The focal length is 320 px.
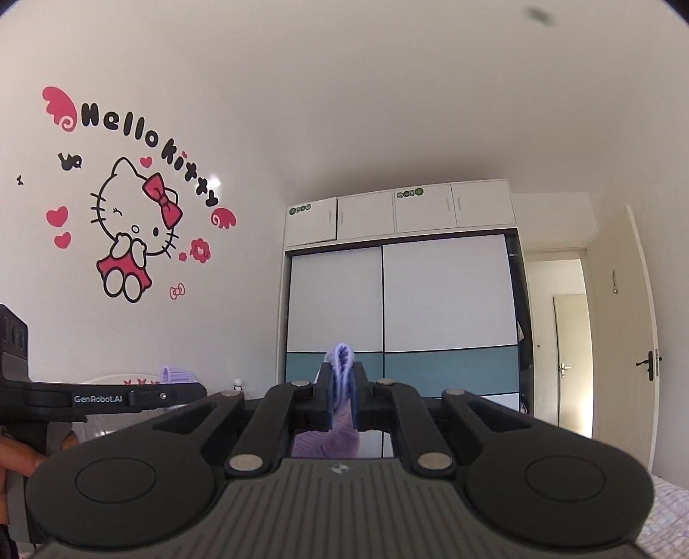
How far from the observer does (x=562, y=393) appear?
9.189ft

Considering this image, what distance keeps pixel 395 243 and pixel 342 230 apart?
1.334ft

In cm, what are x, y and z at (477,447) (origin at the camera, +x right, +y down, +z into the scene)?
(3.1, 3.6, 6.2)

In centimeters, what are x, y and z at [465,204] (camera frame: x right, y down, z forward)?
(87.2, -61.2, 205.8)

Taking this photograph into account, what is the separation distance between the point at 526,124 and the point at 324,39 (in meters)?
1.384

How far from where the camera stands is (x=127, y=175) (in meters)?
1.104

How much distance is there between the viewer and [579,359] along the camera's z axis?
2805 mm

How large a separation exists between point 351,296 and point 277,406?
214.1cm

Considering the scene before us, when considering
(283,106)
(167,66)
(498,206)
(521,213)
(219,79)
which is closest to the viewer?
(167,66)

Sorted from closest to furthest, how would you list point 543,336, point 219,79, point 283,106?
point 219,79
point 283,106
point 543,336

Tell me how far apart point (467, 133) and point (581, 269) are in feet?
6.425

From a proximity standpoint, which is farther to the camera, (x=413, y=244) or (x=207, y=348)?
(x=413, y=244)

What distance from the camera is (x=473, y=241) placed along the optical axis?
2.001 meters

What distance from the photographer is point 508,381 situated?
5.596ft

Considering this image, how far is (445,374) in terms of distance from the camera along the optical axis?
1.852 meters

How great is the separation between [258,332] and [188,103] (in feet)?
4.915

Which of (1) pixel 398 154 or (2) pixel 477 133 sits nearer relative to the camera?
(2) pixel 477 133

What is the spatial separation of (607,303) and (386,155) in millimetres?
2051

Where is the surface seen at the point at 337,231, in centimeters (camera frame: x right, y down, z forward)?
(-2.0, -44.6, 234.5)

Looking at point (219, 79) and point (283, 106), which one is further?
point (283, 106)

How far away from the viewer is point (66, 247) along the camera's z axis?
2.782 ft

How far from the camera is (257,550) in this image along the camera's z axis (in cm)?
3.5

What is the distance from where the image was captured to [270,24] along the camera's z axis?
3.849 ft
